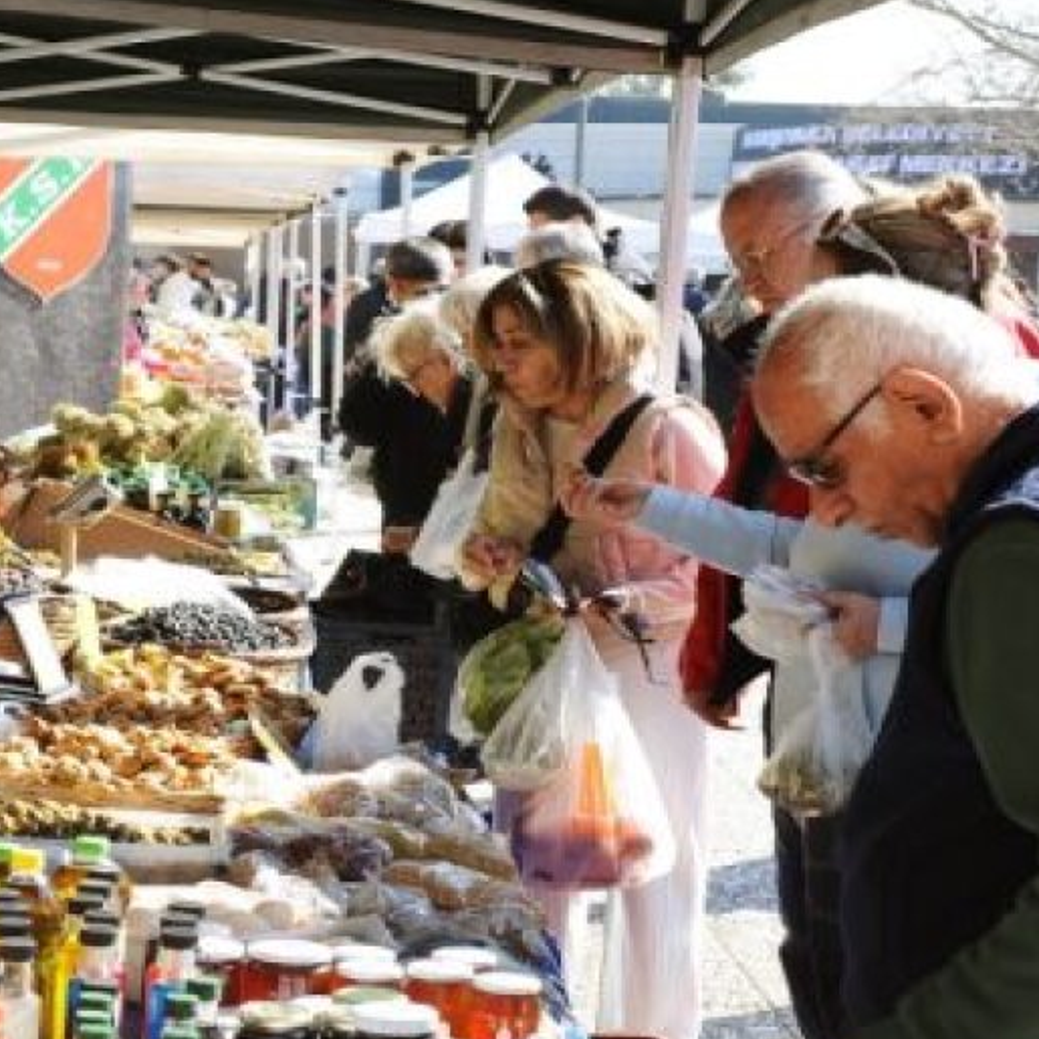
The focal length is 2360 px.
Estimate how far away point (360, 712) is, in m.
5.19
